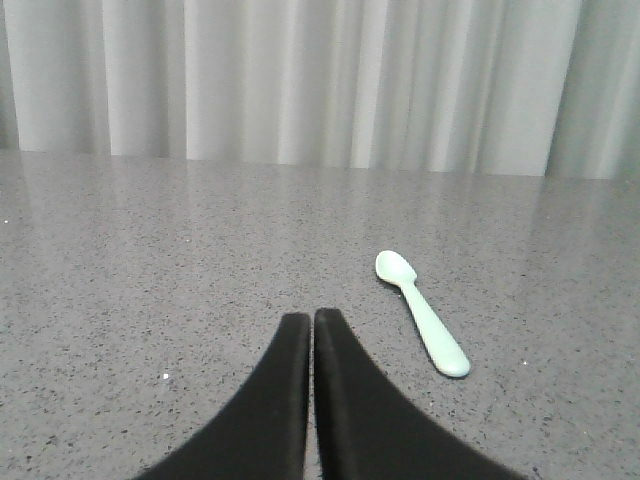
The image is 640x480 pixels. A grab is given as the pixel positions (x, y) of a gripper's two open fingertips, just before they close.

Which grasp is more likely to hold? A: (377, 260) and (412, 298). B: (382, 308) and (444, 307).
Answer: B

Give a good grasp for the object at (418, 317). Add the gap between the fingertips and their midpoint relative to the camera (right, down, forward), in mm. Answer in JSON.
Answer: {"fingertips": [[391, 309], [436, 307]], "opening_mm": 36, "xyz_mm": [80, 69, 375]}

